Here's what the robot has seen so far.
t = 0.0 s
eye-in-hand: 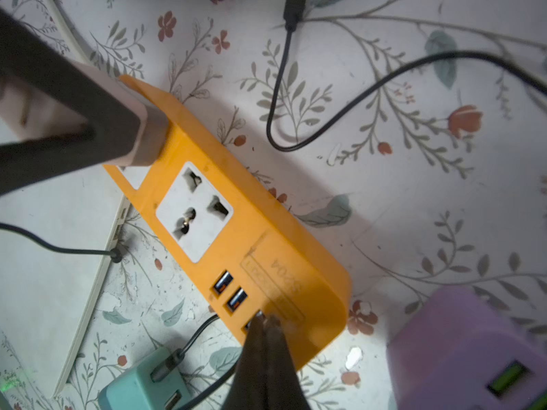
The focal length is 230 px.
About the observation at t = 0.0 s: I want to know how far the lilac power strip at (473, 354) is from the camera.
7.5 cm

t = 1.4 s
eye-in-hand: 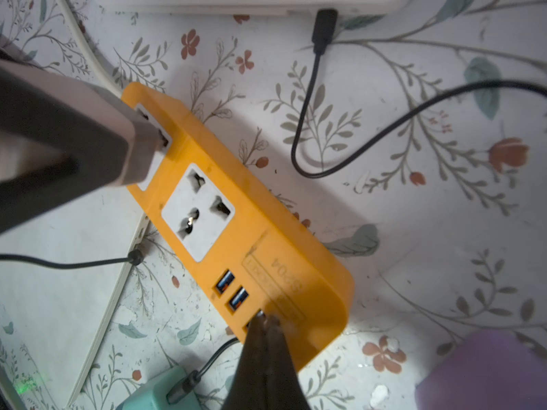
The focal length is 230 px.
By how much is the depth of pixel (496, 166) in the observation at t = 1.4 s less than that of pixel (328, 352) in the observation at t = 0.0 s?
2.8 cm

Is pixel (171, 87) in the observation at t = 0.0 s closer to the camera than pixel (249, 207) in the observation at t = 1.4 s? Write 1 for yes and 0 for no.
0

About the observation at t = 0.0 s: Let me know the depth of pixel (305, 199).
12.1 cm

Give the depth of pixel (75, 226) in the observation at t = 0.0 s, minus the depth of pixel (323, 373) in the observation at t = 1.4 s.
4.8 cm

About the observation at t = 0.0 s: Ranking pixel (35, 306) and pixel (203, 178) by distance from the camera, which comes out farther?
pixel (35, 306)

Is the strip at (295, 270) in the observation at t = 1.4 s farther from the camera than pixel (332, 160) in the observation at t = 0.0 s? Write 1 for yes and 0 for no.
0

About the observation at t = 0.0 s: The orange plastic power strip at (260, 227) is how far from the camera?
9.9 cm

